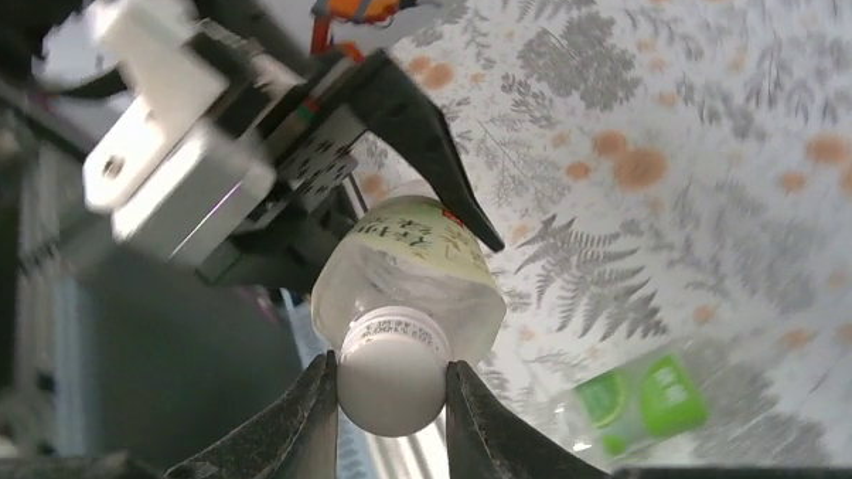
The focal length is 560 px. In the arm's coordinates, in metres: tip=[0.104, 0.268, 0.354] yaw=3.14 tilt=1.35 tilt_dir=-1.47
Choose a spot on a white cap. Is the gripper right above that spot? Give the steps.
White cap: at (394, 356)
Going straight down, the gripper lands at: (395, 368)
Error right in the picture ≈ 0.005 m
Error up in the picture ≈ -0.001 m
Picture right, in the arm's axes = (cos(yaw), sin(yaw)) = (cos(3.14), sin(3.14)) = (-1.000, 0.002)
Picture up, in the arm's axes = (-sin(yaw), cos(yaw)) = (-0.002, -1.000)
Move = error right × picture right + error up × picture up = 0.005 × (-1.000, 0.002) + (-0.001) × (-0.002, -1.000) = (-0.005, 0.001) m
Target = tip + move = (0.104, 0.268) + (-0.005, 0.001) = (0.099, 0.269) m
Length of the move = √((-0.005)² + 0.001²) = 0.005 m
Lined up (within 0.02 m)? 0.005 < 0.02, so yes
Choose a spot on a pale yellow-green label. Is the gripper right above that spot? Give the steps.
Pale yellow-green label: at (409, 227)
Going straight down, the gripper lands at: (395, 368)
Error right in the picture ≈ -0.012 m, after correcting for the viewing angle (in raw pixels, the point is right of the landing spot)
Error up in the picture ≈ 0.069 m
Picture right, in the arm's axes = (cos(yaw), sin(yaw)) = (cos(3.14), sin(3.14)) = (-1.000, 0.002)
Picture up, in the arm's axes = (-sin(yaw), cos(yaw)) = (-0.002, -1.000)
Move = error right × picture right + error up × picture up = -0.012 × (-1.000, 0.002) + 0.069 × (-0.002, -1.000) = (0.012, -0.069) m
Target = tip + move = (0.104, 0.268) + (0.012, -0.069) = (0.116, 0.199) m
Length of the move = √(0.012² + (-0.069)²) = 0.070 m
Lined up (within 0.02 m)? 0.070 ≥ 0.02, so no
